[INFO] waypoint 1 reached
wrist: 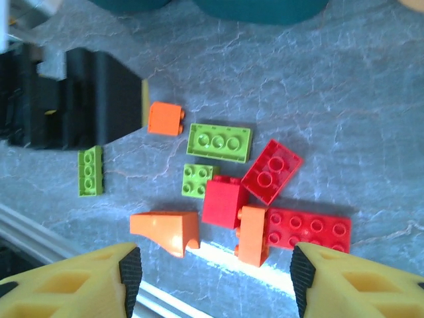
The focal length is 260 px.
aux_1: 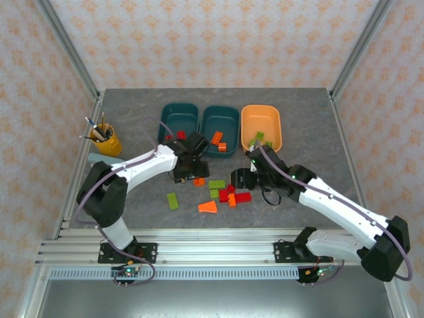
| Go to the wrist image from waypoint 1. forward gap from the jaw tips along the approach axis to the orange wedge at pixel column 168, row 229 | 12 cm |
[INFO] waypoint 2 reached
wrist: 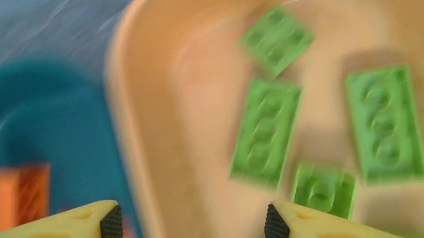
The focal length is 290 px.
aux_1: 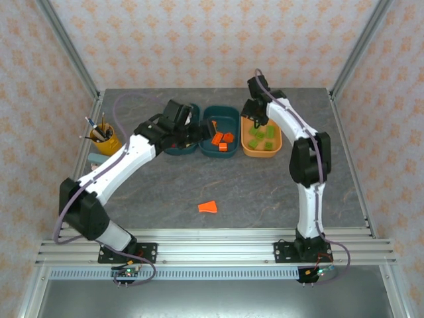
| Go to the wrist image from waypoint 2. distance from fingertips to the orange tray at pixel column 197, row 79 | 11 cm |
